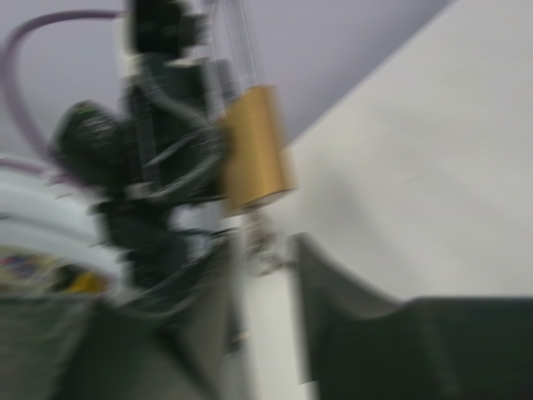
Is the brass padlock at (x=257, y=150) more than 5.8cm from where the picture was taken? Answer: yes
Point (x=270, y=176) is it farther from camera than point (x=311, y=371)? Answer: yes
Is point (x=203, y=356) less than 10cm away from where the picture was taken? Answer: yes
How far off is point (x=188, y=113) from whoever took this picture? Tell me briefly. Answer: Along the camera's viewing axis, point (x=188, y=113) is 17.1cm out.
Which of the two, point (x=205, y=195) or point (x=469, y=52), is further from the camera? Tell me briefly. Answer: Ranking point (x=205, y=195) and point (x=469, y=52) by depth, the farther comes out as point (x=469, y=52).
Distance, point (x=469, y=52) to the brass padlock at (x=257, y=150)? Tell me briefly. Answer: Point (x=469, y=52) and the brass padlock at (x=257, y=150) are 46.2cm apart.
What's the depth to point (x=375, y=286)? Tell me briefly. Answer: Point (x=375, y=286) appears at a camera distance of 31.8cm.
